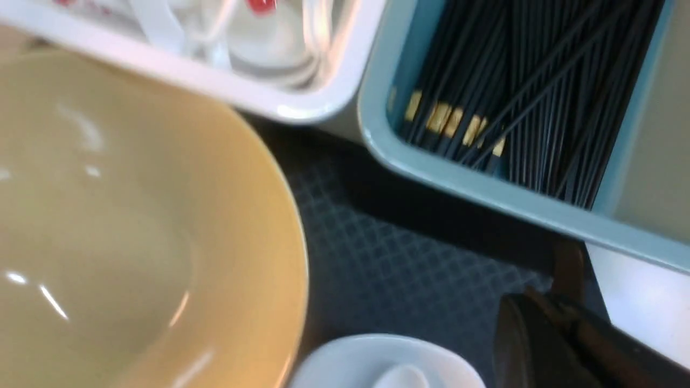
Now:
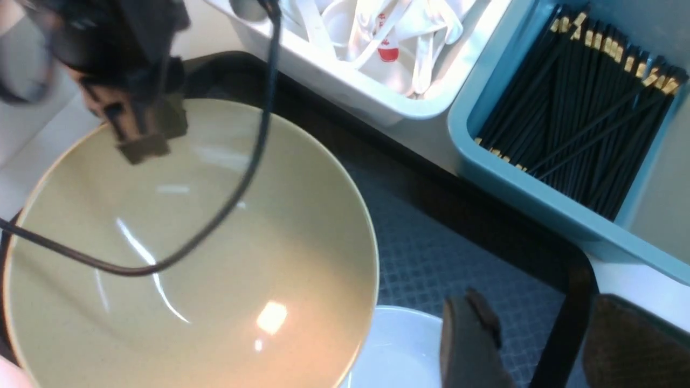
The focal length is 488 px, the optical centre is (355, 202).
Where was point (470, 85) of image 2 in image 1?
[384, 47]
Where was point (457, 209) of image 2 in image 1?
[404, 197]
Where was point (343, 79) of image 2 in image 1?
[189, 85]
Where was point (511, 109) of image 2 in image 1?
[457, 36]
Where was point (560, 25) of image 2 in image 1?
out of view
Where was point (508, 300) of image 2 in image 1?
[483, 301]
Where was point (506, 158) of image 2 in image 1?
[458, 115]
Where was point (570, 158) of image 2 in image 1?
[543, 93]
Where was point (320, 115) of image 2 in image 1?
hidden
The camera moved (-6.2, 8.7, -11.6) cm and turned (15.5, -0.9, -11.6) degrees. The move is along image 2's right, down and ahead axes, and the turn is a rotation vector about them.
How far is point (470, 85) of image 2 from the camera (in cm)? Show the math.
In image 1: (384, 47)
Lens distortion: small
With the camera's turn undone = (384, 47) rotated by (-15.5, 0.9, 11.6) degrees = (406, 192)
Disparity in y = 192 − 85 = 107 px
Pixels from centre = 192 − 202 = -10 px
Depth = (focal length × move down − pixels from centre × move ahead) ÷ disparity = (488 × 8.7 − (-10) × (-11.6)) ÷ 107 = (4245.6 − 116) ÷ 107 = 4129.6 ÷ 107 = 38.6 cm
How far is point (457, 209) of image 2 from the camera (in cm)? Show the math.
In image 1: (404, 197)
Lens distortion: small
With the camera's turn undone = (404, 197) rotated by (-15.5, 0.9, 11.6) degrees = (400, 343)
Disparity in y = 343 − 209 = 134 px
Pixels from centre = 343 − 202 = 141 px
Depth = (focal length × move down − pixels from centre × move ahead) ÷ disparity = (488 × 8.7 − 141 × (-11.6)) ÷ 134 = (4245.6 − (-1635.6)) ÷ 134 = 5881.2 ÷ 134 = 43.9 cm
